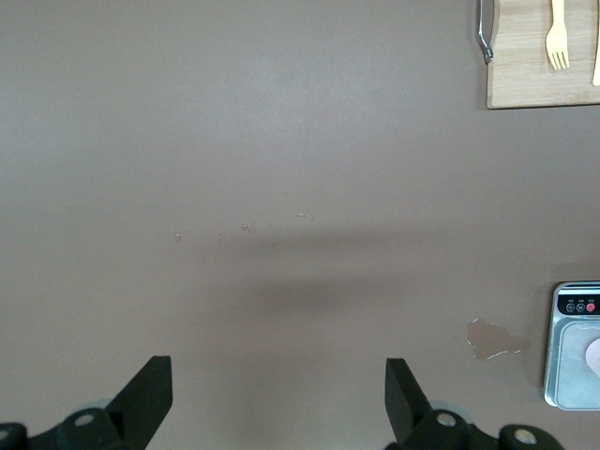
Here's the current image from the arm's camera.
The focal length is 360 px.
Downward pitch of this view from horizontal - 80°
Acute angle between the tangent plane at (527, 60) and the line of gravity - 87°
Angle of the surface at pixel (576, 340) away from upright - 86°
